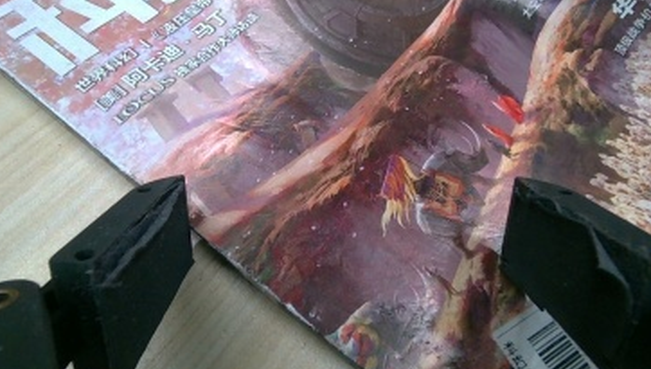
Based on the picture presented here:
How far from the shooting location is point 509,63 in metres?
0.139

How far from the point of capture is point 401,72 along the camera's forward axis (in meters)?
0.132

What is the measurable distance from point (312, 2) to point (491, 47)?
0.221 ft

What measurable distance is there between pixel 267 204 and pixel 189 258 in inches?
0.93

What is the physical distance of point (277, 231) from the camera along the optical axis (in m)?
0.101

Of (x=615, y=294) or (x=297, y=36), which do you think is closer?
(x=615, y=294)

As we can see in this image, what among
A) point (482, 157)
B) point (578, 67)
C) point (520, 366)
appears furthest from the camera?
point (578, 67)

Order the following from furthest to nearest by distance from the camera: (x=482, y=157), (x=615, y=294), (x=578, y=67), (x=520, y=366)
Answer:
(x=578, y=67) > (x=482, y=157) > (x=520, y=366) > (x=615, y=294)

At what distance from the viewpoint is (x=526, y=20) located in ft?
0.485

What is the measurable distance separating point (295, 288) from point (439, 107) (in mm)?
74

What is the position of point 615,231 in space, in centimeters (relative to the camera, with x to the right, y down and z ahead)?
(4.9, 0.8, 6.8)

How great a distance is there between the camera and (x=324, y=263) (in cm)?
9.8

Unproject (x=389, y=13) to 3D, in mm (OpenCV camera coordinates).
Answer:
(24, -63, 144)

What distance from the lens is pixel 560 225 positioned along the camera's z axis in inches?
2.92

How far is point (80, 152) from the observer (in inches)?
4.44

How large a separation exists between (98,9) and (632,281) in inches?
6.57

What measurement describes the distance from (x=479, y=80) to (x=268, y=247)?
3.60 inches

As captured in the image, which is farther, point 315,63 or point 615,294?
point 315,63

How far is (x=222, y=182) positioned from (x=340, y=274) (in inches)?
1.59

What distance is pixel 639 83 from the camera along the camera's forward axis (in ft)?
0.449

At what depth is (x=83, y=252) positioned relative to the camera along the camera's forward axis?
61 mm

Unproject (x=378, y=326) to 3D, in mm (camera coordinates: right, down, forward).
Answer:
(12, 34, 93)

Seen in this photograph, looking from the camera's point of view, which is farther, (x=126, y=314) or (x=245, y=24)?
(x=245, y=24)
